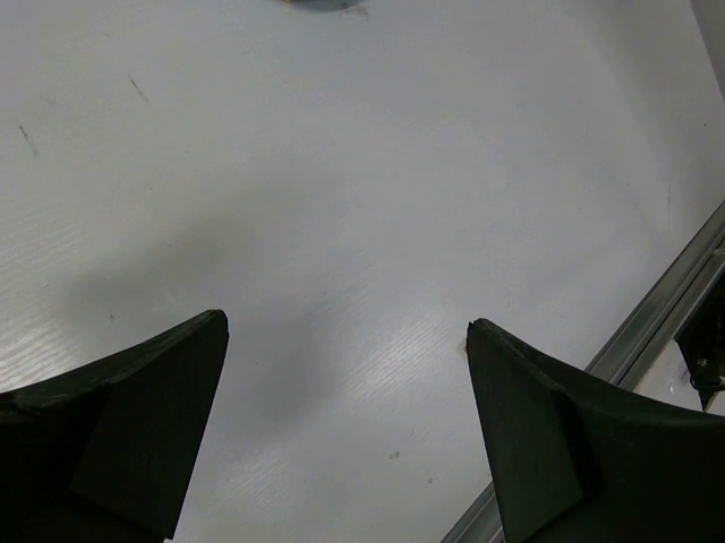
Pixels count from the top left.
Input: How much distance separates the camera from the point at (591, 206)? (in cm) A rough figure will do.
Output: 46
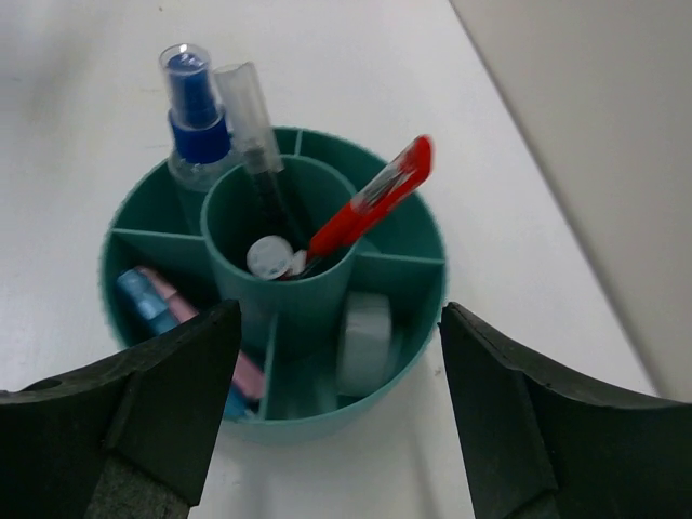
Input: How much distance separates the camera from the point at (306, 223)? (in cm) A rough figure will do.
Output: 20
